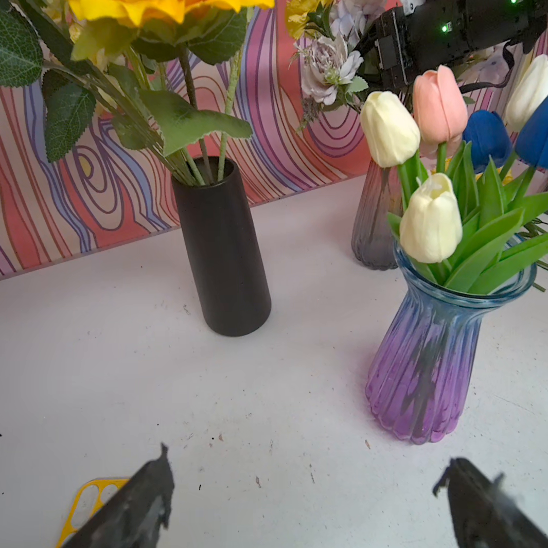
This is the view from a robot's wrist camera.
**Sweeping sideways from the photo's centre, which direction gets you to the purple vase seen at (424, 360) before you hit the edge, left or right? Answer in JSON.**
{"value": "right"}

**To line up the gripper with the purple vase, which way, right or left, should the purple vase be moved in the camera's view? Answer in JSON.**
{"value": "left"}

